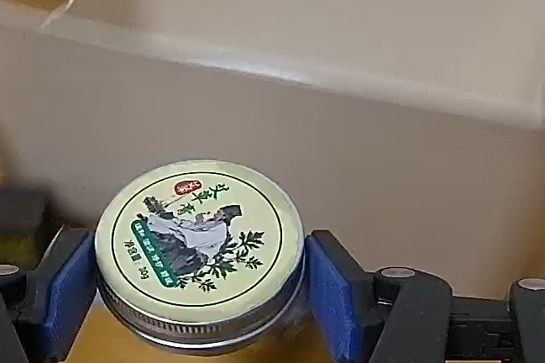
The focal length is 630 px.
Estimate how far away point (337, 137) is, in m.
0.21
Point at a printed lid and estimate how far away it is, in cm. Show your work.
Location: (200, 246)
Edges: (96, 252), (301, 259)
Size in pixels = √((301 − 96)² + (259 − 252)²) = 205 px
Real size ≈ 4.1 cm
Depth = focal length × real size / size in pixels = 630 × 4.1 / 205 = 12.6 cm
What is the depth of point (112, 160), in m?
0.26
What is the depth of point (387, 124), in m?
0.20
